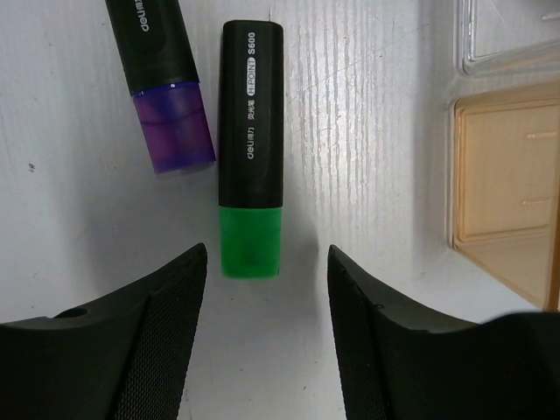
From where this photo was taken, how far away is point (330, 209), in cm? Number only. 16.0
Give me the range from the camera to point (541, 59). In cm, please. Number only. 15.0
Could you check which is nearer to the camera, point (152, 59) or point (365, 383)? point (365, 383)
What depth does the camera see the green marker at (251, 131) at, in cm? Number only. 13.6
